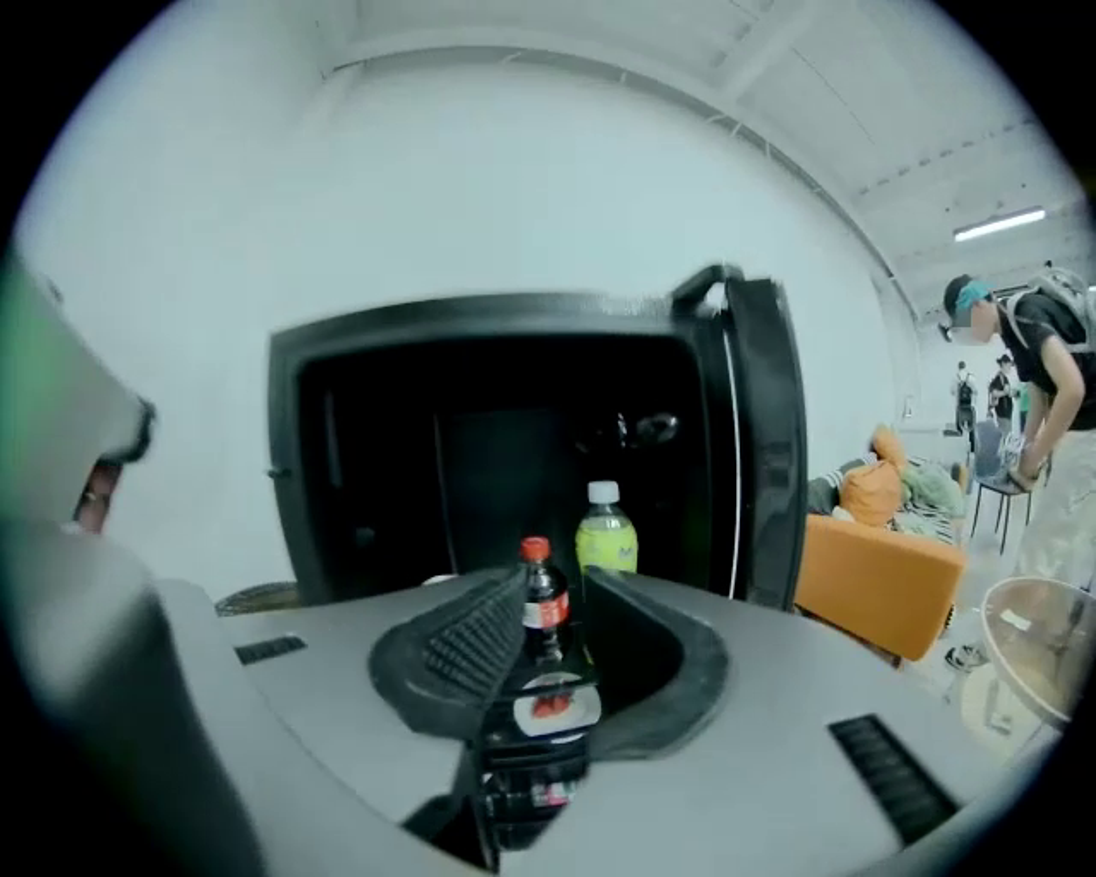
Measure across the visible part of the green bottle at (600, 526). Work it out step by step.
True size ≈ 5.2 cm
Edges: (579, 526), (632, 526)
Apparent size = 632 − 579 = 53 px
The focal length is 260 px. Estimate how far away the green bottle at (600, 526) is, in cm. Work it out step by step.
Depth = focal length × true size / apparent size = 260 × 5.2 / 53 = 25.5 cm
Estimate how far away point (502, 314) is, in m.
0.16
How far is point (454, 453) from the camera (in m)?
0.46
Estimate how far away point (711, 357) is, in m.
0.19
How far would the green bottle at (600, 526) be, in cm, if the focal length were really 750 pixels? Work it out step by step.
Depth = focal length × true size / apparent size = 750 × 5.2 / 53 = 73.6 cm
